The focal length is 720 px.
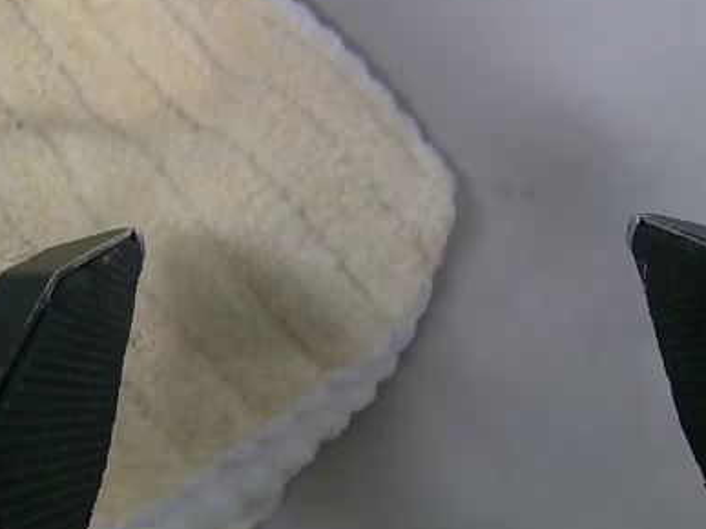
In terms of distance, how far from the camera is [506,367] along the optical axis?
4.75 inches

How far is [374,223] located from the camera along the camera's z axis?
0.126m

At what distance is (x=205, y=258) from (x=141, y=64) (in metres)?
0.044

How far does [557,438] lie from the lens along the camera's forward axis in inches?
4.59

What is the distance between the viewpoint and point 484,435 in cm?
11.7

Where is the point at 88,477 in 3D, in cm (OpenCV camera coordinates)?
(-2.9, 2.4, 8.1)

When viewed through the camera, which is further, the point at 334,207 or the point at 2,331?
the point at 334,207

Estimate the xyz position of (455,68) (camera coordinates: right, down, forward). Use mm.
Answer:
(20, -39, 141)

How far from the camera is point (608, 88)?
0.140 meters

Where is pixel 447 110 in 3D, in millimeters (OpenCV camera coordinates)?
(18, -30, 137)

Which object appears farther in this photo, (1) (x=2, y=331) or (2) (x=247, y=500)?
(2) (x=247, y=500)

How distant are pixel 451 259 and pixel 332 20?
0.184 ft

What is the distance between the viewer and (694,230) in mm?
94

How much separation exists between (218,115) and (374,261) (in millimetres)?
40

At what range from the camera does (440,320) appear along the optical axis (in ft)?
0.403

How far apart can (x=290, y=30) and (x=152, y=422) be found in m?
0.080

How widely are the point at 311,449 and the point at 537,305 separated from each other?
4.5 centimetres

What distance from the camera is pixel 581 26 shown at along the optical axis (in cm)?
14.5

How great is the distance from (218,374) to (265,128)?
0.046 meters

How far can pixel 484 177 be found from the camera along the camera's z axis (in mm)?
132
